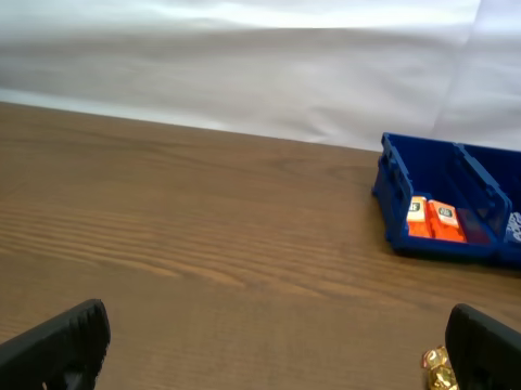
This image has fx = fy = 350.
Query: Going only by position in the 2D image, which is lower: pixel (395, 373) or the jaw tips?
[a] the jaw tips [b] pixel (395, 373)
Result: b
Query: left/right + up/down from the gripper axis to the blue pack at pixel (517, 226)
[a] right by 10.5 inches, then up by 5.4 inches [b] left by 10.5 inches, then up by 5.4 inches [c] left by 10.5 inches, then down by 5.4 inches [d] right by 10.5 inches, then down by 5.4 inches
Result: d
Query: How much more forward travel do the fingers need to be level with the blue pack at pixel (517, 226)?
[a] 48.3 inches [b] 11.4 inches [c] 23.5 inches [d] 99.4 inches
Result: b
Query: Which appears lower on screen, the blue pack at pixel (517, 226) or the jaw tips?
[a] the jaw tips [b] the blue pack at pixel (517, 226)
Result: a
